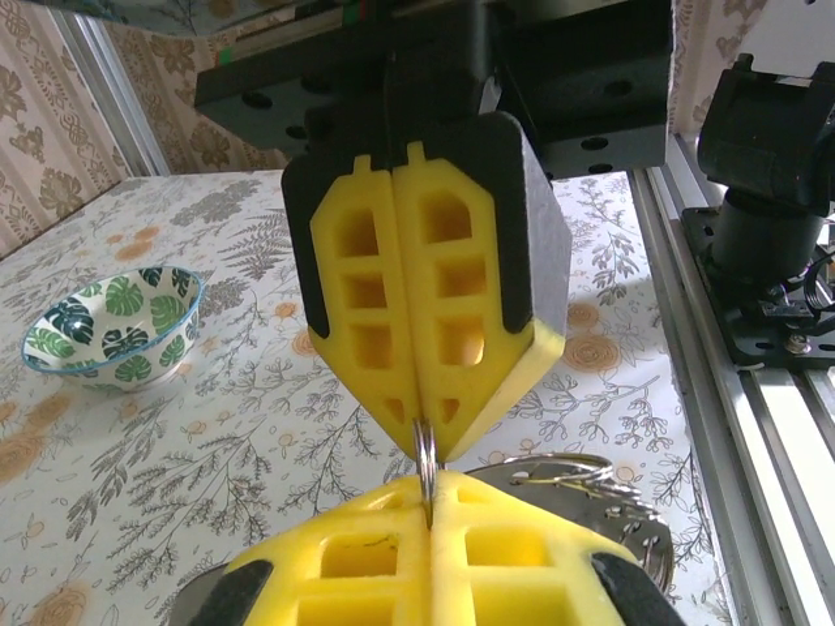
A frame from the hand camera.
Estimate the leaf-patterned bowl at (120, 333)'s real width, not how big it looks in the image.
4.7in

